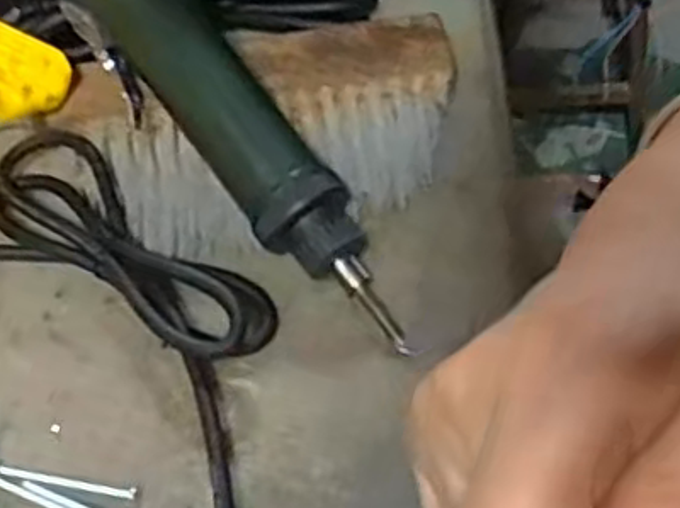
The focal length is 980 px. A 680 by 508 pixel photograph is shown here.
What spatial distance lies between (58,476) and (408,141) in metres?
0.216

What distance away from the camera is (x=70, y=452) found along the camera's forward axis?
1.239 feet

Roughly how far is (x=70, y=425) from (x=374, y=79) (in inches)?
8.45

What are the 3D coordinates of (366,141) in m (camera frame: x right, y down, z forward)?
(0.012, -0.052, 0.452)

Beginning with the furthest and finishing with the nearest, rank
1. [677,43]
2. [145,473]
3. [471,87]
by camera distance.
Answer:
[677,43], [471,87], [145,473]

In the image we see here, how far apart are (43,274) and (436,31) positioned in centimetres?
21.9

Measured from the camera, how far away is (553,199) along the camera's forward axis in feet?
4.630

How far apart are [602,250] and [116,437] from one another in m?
0.233

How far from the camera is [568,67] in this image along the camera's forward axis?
5.531 feet

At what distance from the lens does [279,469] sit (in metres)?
0.372

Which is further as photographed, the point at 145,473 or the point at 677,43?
the point at 677,43

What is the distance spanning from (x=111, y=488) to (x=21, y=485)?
1.39 inches

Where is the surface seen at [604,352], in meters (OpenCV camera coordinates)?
(0.045, 0.017, 0.170)

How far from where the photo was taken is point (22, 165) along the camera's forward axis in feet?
1.531

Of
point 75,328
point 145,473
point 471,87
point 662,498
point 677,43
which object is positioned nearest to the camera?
point 662,498

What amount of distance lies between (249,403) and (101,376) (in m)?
0.064

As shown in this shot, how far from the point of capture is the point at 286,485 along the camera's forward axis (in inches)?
14.51

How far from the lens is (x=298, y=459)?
374mm

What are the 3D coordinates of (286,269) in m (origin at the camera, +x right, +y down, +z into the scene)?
(-0.023, 0.007, 0.422)

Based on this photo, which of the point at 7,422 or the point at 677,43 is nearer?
the point at 7,422

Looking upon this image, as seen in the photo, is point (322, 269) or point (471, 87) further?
point (471, 87)

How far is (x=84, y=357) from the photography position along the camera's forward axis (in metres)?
0.406

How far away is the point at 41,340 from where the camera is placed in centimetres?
41.2
